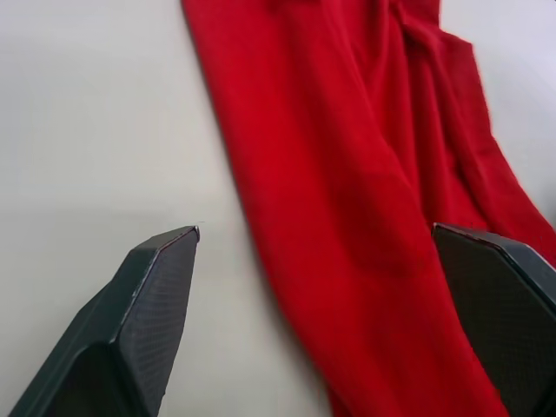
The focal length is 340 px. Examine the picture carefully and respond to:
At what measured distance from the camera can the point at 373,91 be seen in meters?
0.188

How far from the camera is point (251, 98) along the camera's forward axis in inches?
6.01

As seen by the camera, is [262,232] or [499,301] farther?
[262,232]

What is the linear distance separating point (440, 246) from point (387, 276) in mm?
38

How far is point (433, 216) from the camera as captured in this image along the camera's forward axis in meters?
0.178

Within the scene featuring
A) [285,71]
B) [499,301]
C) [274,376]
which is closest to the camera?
[499,301]

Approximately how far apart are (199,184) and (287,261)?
0.045 m

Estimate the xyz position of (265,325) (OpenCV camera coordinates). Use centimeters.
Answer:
(-0.4, 4.1, 11.8)

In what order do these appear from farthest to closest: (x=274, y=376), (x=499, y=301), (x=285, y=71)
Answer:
(x=285, y=71), (x=274, y=376), (x=499, y=301)

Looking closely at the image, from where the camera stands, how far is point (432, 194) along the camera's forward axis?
7.25 inches

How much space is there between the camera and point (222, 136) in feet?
0.474

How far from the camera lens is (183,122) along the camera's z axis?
139 mm

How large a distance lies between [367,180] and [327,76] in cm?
5.6

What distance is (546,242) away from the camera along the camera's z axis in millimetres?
184

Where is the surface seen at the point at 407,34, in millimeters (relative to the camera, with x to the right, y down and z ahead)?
(85, -113, 221)

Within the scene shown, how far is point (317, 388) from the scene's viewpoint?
116mm

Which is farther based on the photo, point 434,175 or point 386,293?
point 434,175

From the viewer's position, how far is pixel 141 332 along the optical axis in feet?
0.206

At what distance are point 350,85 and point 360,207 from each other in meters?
0.061

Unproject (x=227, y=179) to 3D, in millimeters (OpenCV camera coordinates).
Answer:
(-20, -11, 138)

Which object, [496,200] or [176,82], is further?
[496,200]

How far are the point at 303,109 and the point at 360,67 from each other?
2.44 inches

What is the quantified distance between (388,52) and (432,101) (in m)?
0.039
